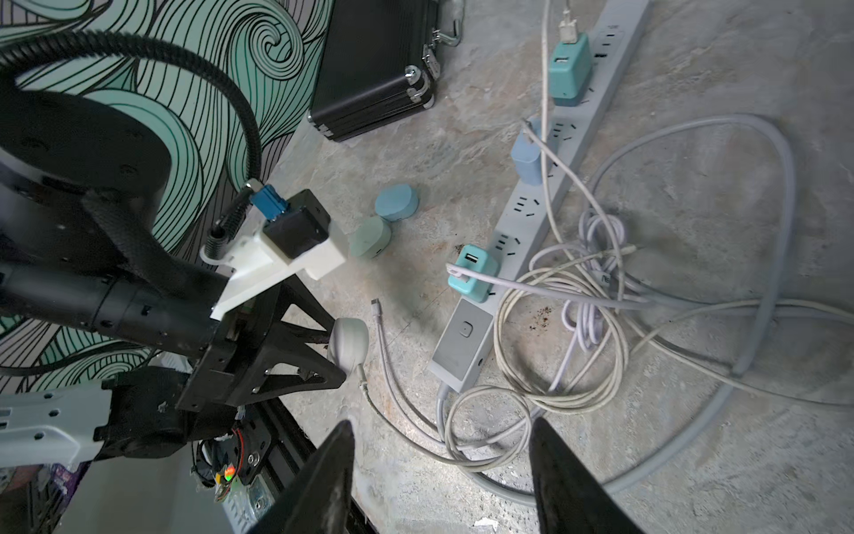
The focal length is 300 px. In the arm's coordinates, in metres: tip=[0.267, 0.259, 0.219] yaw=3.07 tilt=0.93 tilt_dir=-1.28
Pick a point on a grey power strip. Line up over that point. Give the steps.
Grey power strip: at (464, 347)
Spot straight below the gripper: (534, 409)
Offset right in the picture ≈ -0.056 m
Offset up in the picture ≈ 0.050 m
Picture right, in the arm's axes = (cos(yaw), sin(yaw)) = (cos(3.07), sin(3.07)) = (-0.997, 0.072)
Picture up, in the arm's axes = (-sin(yaw), cos(yaw)) = (-0.072, -0.997)
Move = offset right × picture right + offset up × picture up = -0.056 × (-0.997, 0.072) + 0.050 × (-0.072, -0.997) = (0.052, -0.054) m
Target = tip + move = (0.267, 0.259) + (0.052, -0.054) = (0.319, 0.205) m
Length of the move = √(0.052² + (-0.054)²) = 0.075 m
Lined up before the move (within 0.02 m)? 0.075 ≥ 0.02, so no
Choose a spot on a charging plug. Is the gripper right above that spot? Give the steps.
Charging plug: at (476, 258)
Spot straight below the gripper: (534, 409)
Offset right in the picture ≈ -0.026 m
Offset up in the picture ≈ 0.115 m
Picture right, in the arm's axes = (cos(yaw), sin(yaw)) = (cos(3.07), sin(3.07)) = (-0.997, 0.072)
Picture up, in the arm's axes = (-sin(yaw), cos(yaw)) = (-0.072, -0.997)
Move = offset right × picture right + offset up × picture up = -0.026 × (-0.997, 0.072) + 0.115 × (-0.072, -0.997) = (0.018, -0.117) m
Target = tip + move = (0.267, 0.259) + (0.018, -0.117) = (0.285, 0.142) m
Length of the move = √(0.018² + (-0.117)²) = 0.118 m
Lined up (within 0.02 m)? 0.118 ≥ 0.02, so no
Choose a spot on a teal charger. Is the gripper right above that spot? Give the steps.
Teal charger: at (570, 67)
Spot straight below the gripper: (534, 409)
Offset right in the picture ≈ 0.075 m
Offset up in the picture ≈ 0.274 m
Picture right, in the arm's axes = (cos(yaw), sin(yaw)) = (cos(3.07), sin(3.07)) = (-0.997, 0.072)
Picture up, in the arm's axes = (-sin(yaw), cos(yaw)) = (-0.072, -0.997)
Move = offset right × picture right + offset up × picture up = 0.075 × (-0.997, 0.072) + 0.274 × (-0.072, -0.997) = (-0.095, -0.268) m
Target = tip + move = (0.267, 0.259) + (-0.095, -0.268) = (0.172, -0.009) m
Length of the move = √((-0.095)² + (-0.268)²) = 0.284 m
Lined up (within 0.02 m)? 0.284 ≥ 0.02, so no
